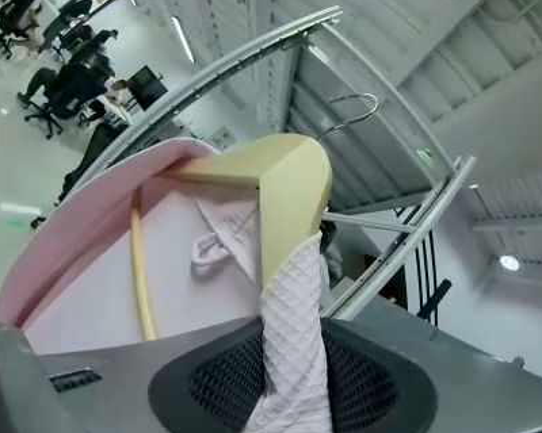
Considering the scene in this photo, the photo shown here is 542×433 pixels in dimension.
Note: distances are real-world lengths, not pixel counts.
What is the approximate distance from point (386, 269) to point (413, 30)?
5.447 ft

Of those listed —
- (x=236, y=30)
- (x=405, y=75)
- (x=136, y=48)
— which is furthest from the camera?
(x=136, y=48)

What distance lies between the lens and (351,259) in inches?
179.91

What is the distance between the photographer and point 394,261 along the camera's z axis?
402mm

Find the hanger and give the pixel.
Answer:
[286, 190]

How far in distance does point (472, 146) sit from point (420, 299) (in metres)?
4.48

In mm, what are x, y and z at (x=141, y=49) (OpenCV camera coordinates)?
(-3462, -4204, 3953)

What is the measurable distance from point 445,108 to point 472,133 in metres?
0.50

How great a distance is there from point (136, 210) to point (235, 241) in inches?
4.32

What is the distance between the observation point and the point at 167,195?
17.2cm

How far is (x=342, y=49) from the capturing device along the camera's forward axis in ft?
1.53

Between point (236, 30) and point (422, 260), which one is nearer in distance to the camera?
point (236, 30)

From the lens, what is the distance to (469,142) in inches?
35.60

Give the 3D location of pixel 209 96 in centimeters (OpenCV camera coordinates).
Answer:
(-161.2, -299.4, 467.9)

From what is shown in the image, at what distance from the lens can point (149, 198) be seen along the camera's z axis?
6.82 inches

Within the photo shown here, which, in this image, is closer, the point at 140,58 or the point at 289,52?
the point at 289,52

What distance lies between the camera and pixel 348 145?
2.484 feet

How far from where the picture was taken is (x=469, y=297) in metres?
3.98
